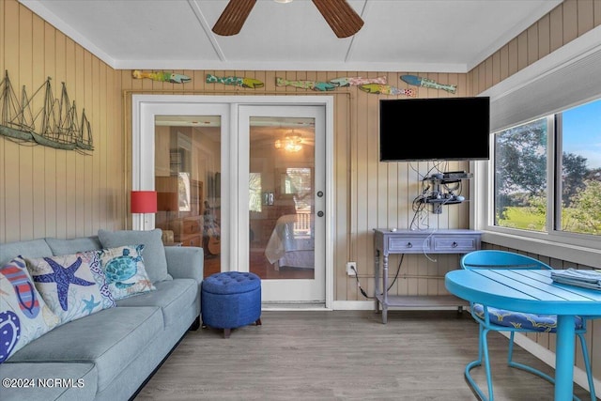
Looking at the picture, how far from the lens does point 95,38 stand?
2.66 metres

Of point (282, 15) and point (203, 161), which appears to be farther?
point (203, 161)

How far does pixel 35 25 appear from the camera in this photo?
2.17m

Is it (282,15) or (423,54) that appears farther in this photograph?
(423,54)

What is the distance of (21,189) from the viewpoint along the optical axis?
2039 mm

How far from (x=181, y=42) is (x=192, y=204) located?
5.06 ft

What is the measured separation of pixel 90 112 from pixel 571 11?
3.76 metres

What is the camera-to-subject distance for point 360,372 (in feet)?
6.49

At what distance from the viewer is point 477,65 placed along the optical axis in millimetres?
2998

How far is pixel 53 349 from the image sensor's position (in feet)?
4.34

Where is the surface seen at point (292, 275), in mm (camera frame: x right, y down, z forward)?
(-85, 803, 3242)

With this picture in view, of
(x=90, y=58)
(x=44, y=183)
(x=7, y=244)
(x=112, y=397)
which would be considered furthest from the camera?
(x=90, y=58)

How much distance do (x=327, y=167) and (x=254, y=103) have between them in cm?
101

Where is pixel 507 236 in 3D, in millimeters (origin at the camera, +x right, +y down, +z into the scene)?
(1745, 301, 2555)

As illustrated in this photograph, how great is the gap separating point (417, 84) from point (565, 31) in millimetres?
1244

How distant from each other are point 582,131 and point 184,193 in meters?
3.35

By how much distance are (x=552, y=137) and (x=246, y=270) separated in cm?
288

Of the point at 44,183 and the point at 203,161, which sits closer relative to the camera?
the point at 44,183

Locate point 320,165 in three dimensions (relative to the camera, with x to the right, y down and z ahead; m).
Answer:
(0.21, -0.37, 3.22)

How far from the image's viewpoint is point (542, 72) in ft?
7.22

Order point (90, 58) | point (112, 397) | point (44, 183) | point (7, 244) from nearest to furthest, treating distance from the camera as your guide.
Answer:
point (112, 397), point (7, 244), point (44, 183), point (90, 58)

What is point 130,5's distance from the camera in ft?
7.27

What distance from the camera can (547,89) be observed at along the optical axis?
2174mm
